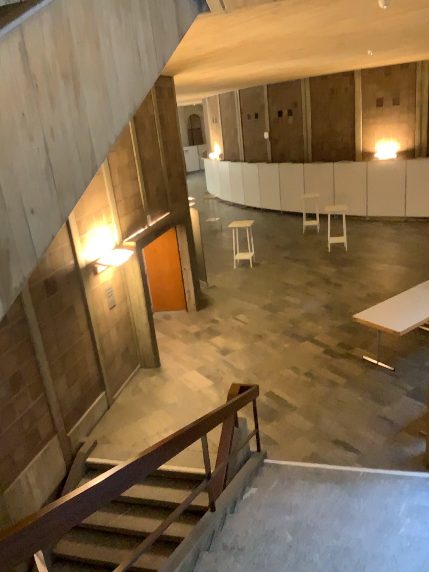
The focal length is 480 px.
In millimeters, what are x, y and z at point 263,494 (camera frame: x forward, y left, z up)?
(4258, -447, -1909)

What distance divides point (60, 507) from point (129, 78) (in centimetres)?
229

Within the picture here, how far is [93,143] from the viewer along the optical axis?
2438mm

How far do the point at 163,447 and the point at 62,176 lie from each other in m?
1.55

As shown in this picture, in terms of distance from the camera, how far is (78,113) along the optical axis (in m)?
2.31

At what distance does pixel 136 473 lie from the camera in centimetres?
236

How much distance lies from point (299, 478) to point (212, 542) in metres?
1.45

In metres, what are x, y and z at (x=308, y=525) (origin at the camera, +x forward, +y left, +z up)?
(3.71, -0.74, -1.91)

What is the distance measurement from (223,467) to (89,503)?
7.78 feet

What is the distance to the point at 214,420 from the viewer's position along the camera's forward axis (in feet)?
10.8

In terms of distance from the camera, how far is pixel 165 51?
3.45 metres

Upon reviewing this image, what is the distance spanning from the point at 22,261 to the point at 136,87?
1.52m

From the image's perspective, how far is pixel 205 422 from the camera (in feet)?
10.5

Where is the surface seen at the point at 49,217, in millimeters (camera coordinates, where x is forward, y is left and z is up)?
(2068, 712, 273)

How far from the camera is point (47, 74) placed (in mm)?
2055

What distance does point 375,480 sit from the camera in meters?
4.38

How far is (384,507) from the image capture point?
3977 millimetres
